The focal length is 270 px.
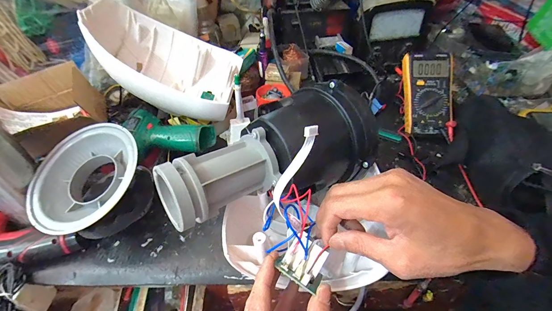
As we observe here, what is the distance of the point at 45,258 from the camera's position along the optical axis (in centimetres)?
35.6

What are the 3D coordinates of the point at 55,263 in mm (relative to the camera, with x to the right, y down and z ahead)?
(-303, 148, 363)

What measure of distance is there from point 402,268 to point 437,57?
472 mm

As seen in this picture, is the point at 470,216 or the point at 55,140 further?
the point at 55,140

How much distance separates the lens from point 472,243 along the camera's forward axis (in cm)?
20.9

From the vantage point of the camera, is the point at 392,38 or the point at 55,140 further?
the point at 392,38

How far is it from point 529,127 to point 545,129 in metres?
0.032

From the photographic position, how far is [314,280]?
0.251 metres

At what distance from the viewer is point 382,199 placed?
21.7 cm

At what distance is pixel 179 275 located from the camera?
1.157 feet

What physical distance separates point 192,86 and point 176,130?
0.515ft

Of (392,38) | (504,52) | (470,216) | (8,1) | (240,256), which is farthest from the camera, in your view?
(392,38)

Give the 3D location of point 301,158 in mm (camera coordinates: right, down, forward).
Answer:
(24, 3, 244)

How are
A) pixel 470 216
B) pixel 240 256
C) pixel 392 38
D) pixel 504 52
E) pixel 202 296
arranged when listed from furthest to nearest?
pixel 392 38
pixel 504 52
pixel 202 296
pixel 240 256
pixel 470 216

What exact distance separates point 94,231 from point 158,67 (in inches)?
13.66

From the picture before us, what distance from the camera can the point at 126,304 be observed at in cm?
40.9

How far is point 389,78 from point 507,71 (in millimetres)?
251

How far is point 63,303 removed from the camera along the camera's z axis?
44.7cm

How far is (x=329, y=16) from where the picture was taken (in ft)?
2.385

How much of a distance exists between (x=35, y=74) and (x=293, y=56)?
520 mm

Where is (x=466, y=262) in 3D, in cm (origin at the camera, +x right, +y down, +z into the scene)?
(15.0, 8.4, 20.8)

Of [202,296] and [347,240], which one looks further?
[202,296]

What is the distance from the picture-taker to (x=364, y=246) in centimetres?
23.6
